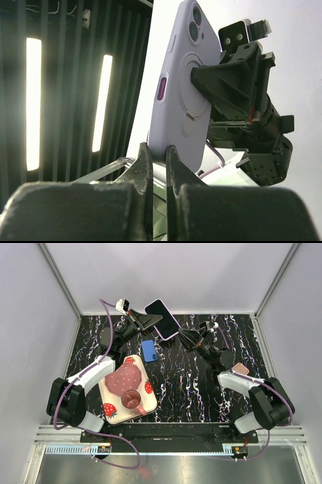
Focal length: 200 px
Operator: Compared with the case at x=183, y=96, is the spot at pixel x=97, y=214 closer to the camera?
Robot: yes
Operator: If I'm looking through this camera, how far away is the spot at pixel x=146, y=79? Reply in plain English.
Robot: I'd say 36.1 in.
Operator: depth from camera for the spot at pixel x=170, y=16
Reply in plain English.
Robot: That's 31.0 in.
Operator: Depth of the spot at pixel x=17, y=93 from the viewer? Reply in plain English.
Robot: Roughly 56.3 in from the viewpoint.
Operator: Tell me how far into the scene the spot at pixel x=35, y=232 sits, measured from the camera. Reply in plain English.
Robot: About 1.2 in from the camera.
